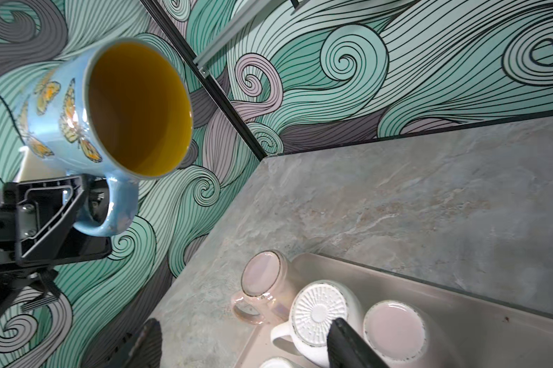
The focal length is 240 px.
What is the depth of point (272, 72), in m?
0.663
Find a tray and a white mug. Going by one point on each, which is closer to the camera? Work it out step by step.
Tray: at (504, 338), depth ≈ 24.2 cm
White mug: at (326, 300), depth ≈ 29.6 cm
Depths: 24.2 < 29.6
Closer to the camera: tray
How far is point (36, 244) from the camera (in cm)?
19.0
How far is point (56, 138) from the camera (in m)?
0.159
